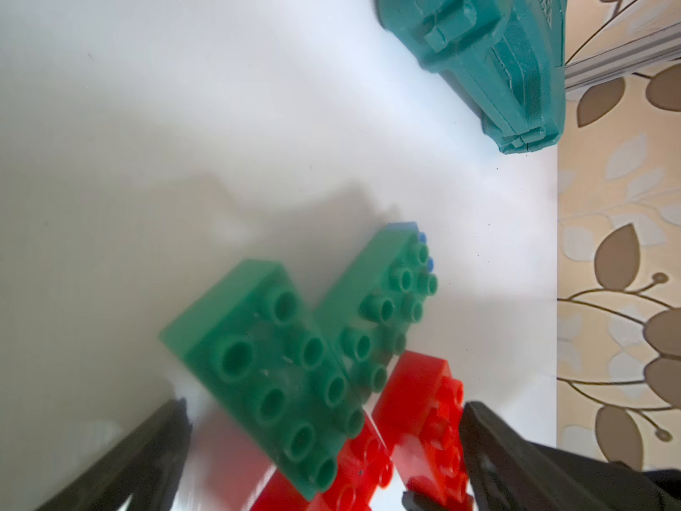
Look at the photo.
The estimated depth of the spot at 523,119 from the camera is 25.0 centimeters.
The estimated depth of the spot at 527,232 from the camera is 39.4 centimeters.
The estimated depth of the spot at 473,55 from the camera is 18.1 centimeters.
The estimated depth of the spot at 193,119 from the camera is 9.5 centimeters.
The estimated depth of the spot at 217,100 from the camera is 10.1 centimeters.
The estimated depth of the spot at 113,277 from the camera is 8.2 centimeters.
